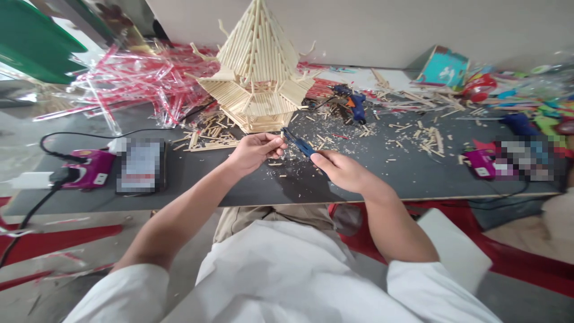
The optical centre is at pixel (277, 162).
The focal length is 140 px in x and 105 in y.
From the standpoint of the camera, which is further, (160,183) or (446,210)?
(446,210)

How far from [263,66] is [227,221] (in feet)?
1.518

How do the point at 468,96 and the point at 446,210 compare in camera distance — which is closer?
the point at 468,96

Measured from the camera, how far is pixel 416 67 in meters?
0.518

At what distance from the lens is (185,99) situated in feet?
1.235

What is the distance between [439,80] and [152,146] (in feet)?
3.027

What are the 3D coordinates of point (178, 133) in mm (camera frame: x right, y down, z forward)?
(-248, -96, 353)

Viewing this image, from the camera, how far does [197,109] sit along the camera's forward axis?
0.372 metres

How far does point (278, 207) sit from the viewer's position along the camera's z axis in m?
0.399

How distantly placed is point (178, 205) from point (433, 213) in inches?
26.78

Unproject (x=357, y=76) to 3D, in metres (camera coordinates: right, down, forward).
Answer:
(0.279, -0.397, 0.493)

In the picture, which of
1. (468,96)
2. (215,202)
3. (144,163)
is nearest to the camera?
(215,202)

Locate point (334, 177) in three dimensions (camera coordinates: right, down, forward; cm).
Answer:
(9.1, 3.3, 22.5)

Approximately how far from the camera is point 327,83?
414mm

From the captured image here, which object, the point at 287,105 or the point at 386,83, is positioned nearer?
the point at 287,105

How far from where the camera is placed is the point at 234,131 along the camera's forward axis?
0.370 metres

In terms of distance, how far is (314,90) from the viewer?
41.1 centimetres

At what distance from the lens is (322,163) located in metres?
0.238

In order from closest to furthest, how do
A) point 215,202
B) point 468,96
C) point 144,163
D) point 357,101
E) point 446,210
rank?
point 215,202
point 144,163
point 357,101
point 468,96
point 446,210

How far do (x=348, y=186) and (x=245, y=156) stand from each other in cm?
17.6

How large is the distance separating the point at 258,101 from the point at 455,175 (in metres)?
0.548

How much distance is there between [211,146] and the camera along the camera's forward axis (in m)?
0.341

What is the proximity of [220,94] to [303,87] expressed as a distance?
17.7 centimetres
